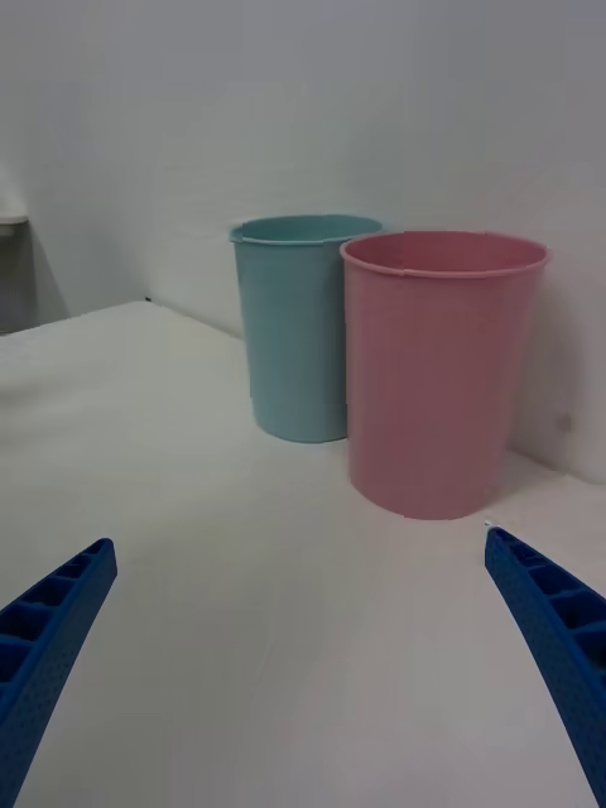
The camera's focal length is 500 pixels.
The physical width of the pink bin at (434, 346) comes out to 13.9 cm.
Along its longest axis, the pink bin at (434, 346) measures 26.4 cm.
Between the pink bin at (434, 346) and the light blue bin at (291, 284), the one that comes first in depth is the pink bin.
